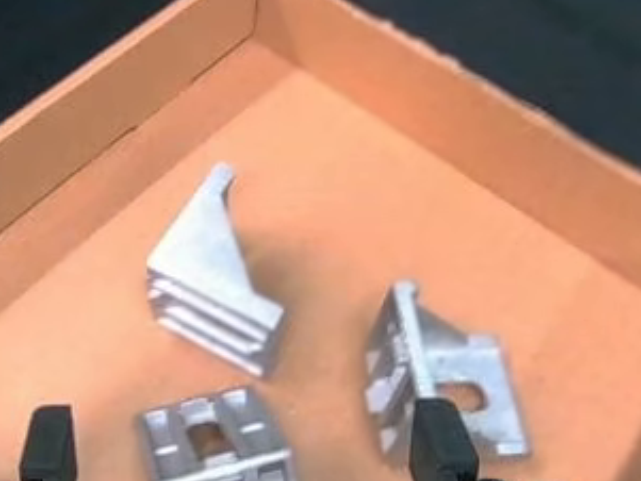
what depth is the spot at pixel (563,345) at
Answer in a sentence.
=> The z-distance from the camera to the spot at pixel (563,345) is 27.5 cm.
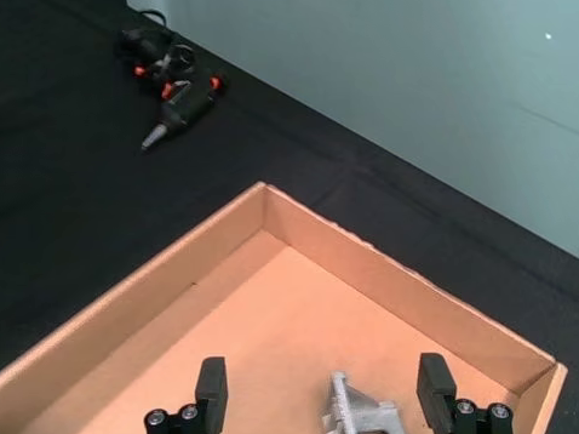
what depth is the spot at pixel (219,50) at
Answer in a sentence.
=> The z-distance from the camera to the spot at pixel (219,50) is 93.5 cm.
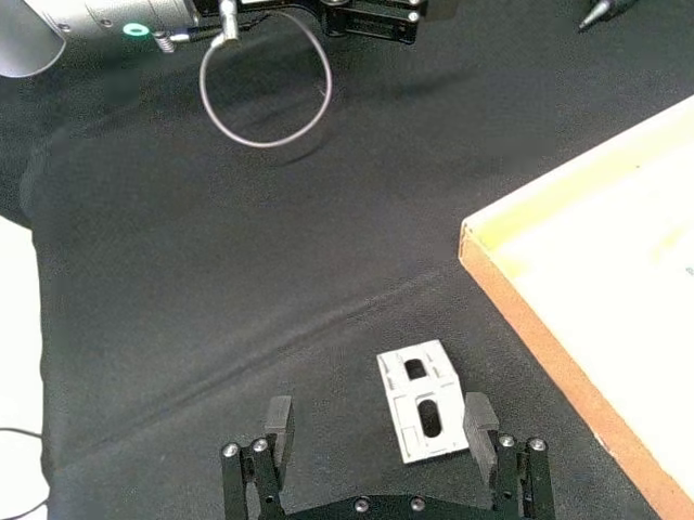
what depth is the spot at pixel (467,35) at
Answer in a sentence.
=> The z-distance from the camera to the spot at pixel (467,35) is 35.6 cm.
